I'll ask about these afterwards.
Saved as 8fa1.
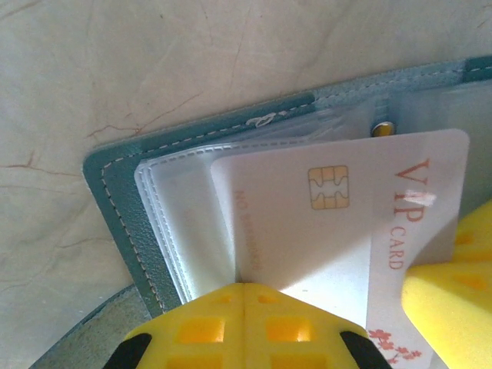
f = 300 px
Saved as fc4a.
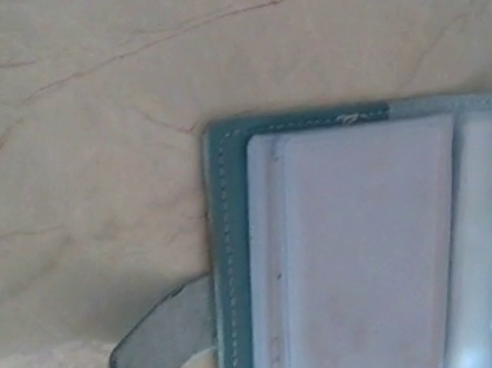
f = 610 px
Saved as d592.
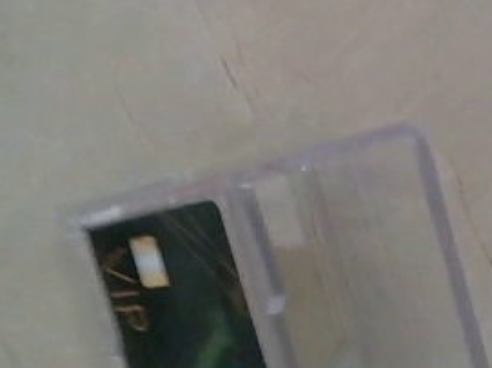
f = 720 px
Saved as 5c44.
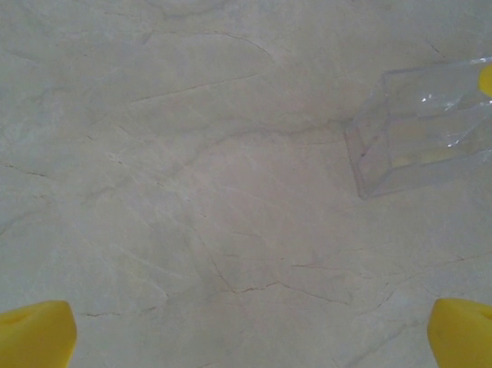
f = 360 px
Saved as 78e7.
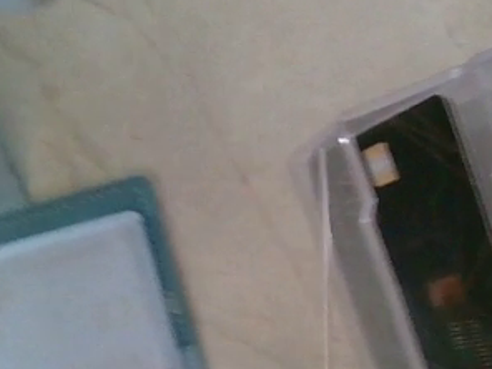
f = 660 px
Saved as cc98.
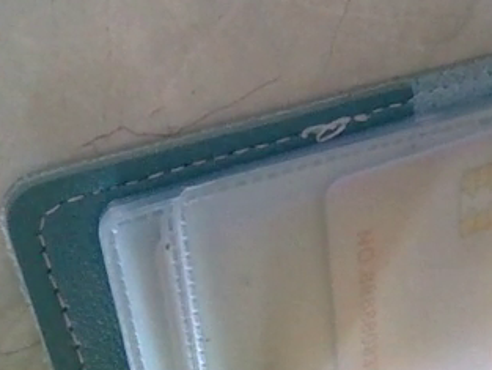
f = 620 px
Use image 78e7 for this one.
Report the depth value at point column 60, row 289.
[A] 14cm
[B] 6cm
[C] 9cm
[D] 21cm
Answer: D
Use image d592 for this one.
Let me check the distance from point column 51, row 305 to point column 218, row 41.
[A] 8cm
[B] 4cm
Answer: A
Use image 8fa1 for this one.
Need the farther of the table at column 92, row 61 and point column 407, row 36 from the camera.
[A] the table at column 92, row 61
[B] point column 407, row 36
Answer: B
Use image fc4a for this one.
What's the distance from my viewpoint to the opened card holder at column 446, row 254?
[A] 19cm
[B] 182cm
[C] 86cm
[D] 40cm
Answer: A
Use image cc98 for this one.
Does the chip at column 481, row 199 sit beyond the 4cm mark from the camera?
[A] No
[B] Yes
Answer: B
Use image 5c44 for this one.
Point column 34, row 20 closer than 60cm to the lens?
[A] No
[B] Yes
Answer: B
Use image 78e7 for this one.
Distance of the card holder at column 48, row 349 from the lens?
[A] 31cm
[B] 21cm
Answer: B
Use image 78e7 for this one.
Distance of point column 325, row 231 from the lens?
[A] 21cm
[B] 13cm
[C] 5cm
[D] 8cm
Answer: A
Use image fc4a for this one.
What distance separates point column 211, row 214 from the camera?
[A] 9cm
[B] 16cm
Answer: B
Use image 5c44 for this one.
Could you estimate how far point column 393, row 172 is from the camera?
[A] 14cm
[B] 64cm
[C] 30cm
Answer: C
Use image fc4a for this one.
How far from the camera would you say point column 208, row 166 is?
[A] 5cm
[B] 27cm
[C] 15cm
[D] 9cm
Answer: C
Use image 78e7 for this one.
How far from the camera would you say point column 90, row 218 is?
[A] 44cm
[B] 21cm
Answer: B
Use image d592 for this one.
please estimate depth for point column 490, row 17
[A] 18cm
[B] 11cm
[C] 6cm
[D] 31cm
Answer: A
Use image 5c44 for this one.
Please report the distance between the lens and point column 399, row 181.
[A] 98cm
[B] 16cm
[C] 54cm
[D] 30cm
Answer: D
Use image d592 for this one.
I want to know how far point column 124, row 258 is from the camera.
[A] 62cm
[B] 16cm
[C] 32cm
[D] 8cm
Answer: B
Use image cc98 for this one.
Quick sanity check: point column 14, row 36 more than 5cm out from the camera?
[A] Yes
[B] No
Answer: A
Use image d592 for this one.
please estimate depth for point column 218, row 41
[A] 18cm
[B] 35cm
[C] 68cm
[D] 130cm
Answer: A
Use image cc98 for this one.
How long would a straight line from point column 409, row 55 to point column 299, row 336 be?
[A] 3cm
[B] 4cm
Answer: B
